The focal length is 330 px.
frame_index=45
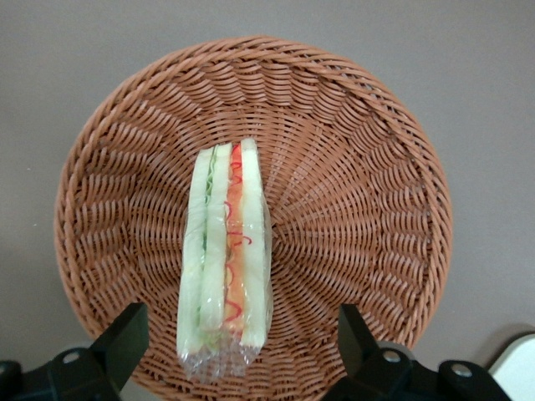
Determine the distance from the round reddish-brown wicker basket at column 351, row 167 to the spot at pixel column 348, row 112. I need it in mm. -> ~48 mm
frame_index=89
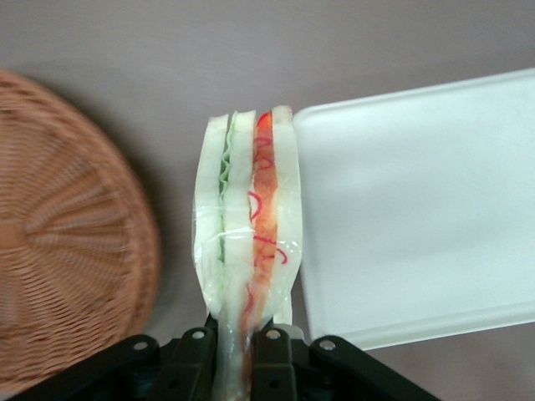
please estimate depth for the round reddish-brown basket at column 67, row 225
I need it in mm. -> ~302 mm
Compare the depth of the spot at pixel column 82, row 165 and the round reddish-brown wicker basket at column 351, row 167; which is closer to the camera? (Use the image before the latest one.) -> the spot at pixel column 82, row 165
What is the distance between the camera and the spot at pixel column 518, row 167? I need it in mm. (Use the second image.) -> ~315 mm
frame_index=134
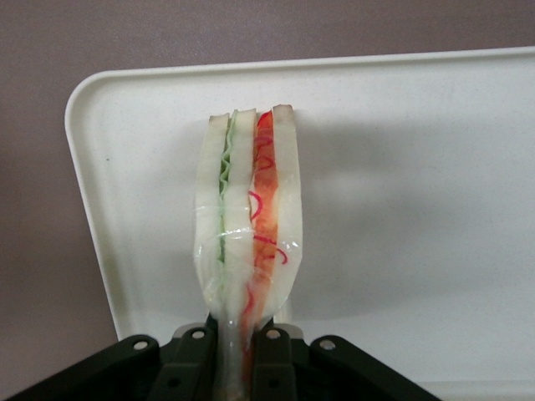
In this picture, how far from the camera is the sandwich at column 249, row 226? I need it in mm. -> ~144 mm
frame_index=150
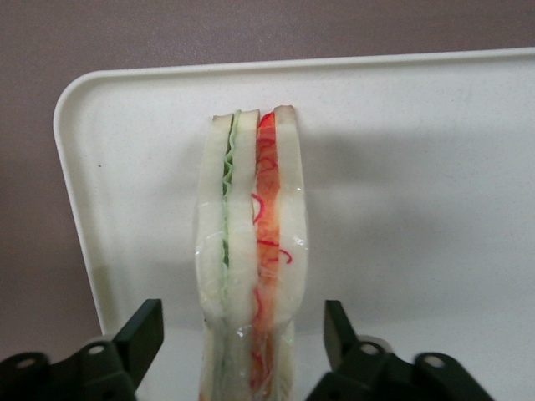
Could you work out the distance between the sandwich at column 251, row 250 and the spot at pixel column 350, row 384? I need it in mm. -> ~68 mm
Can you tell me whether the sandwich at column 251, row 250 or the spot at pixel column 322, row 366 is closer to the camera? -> the sandwich at column 251, row 250
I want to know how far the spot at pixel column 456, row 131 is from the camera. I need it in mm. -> ~186 mm
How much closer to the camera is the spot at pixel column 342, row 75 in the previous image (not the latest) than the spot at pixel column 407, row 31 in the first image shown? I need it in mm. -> 74 mm
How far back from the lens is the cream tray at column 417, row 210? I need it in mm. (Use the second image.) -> ~322 mm
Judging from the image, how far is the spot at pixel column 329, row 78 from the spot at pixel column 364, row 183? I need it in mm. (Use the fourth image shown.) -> ~64 mm
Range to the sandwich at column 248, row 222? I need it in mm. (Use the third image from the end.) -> ~146 mm
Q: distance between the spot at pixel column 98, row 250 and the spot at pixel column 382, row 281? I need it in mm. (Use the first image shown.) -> ~238 mm
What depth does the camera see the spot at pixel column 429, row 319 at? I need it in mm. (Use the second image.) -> ~357 mm
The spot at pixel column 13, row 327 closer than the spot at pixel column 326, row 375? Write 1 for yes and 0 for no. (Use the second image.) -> 0
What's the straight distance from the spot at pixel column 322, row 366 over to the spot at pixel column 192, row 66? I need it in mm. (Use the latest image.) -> ~219 mm
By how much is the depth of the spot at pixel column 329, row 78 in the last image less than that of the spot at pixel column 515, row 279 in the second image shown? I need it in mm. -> 169 mm
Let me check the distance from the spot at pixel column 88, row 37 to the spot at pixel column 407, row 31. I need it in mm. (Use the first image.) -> ~264 mm
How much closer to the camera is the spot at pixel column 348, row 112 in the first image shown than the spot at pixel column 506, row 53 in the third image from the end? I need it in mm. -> 45 mm
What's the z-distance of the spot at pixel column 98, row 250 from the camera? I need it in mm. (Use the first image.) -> ~259 mm
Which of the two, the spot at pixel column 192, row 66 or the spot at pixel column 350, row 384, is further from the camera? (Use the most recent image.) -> the spot at pixel column 192, row 66
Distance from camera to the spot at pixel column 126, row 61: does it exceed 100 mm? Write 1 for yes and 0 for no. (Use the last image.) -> 1
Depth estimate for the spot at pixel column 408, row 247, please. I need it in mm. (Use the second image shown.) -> ~332 mm
